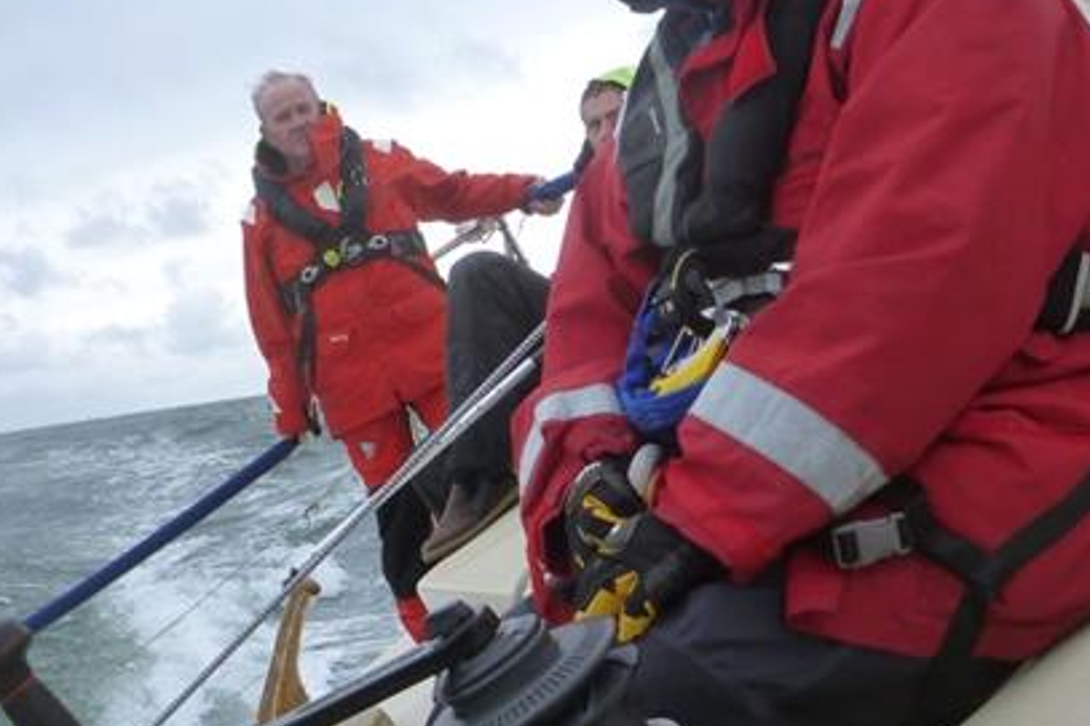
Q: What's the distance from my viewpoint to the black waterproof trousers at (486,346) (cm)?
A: 389.2 centimetres
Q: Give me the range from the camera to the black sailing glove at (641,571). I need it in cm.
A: 167.5 centimetres
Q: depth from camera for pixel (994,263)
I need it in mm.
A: 1606 millimetres
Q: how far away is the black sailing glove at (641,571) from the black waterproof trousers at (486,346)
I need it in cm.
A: 224.5 centimetres
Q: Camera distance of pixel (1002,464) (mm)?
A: 1644 millimetres
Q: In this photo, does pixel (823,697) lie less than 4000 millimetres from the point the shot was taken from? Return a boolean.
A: true
